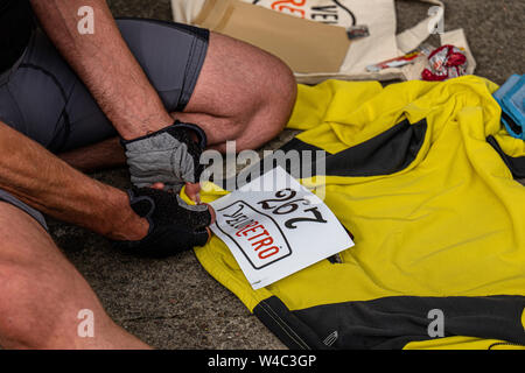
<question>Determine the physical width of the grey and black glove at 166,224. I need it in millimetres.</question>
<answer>87 millimetres.</answer>
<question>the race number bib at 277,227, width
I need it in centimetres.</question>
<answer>19.2 centimetres.</answer>
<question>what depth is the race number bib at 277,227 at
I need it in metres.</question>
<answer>1.246 metres.</answer>
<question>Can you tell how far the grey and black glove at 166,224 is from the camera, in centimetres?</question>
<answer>120.5 centimetres.</answer>
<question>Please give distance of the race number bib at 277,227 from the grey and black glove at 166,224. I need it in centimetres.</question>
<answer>15.6 centimetres.</answer>
